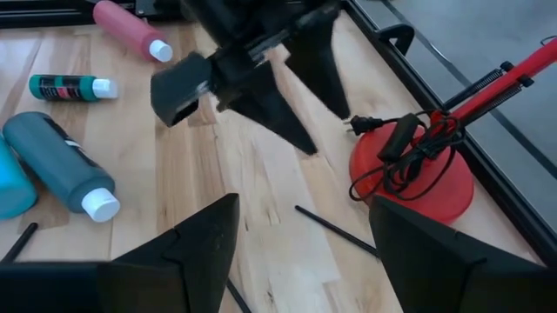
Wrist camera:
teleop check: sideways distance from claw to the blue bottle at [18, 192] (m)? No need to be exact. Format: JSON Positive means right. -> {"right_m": -0.27}
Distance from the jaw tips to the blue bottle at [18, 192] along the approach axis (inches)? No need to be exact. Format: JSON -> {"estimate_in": 6}
